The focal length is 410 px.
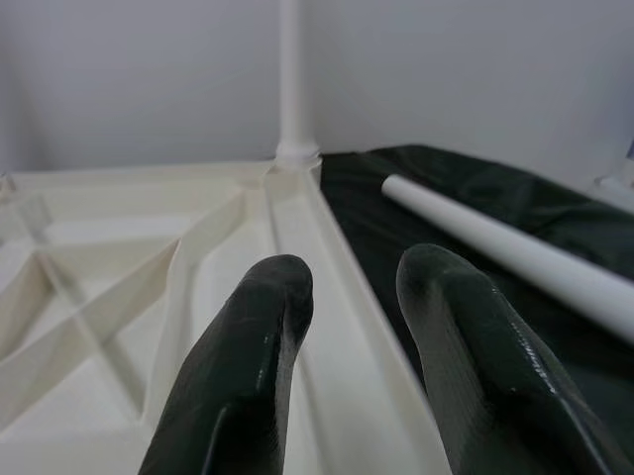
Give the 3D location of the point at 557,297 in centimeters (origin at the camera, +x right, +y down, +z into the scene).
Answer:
(17.1, 4.3, 28.6)

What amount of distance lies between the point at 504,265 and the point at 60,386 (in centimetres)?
30.9

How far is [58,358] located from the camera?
0.212m

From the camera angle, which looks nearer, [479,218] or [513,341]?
[513,341]

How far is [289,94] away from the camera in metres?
0.410

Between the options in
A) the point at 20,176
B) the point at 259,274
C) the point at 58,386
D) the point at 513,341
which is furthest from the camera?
the point at 20,176

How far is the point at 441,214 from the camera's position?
382 millimetres

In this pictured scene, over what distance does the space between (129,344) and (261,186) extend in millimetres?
210

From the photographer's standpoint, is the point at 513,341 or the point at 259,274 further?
the point at 259,274

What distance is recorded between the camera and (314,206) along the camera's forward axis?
37.0cm

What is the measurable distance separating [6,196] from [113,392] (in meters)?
0.272

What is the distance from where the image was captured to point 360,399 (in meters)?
0.180

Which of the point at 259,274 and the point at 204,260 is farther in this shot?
the point at 204,260

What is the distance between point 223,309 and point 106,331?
0.197 metres

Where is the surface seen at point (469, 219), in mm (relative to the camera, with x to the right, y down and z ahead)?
(134, -16, 359)

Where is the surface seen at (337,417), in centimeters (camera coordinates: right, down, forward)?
(0.8, 7.9, 17.5)

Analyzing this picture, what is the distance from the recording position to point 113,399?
0.192m

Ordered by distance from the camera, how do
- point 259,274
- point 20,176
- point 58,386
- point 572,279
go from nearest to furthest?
point 259,274 < point 58,386 < point 572,279 < point 20,176

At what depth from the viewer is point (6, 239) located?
33.7cm

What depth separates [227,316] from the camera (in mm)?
69

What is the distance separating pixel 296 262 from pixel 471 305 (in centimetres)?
4.1

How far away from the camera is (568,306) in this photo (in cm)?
28.1
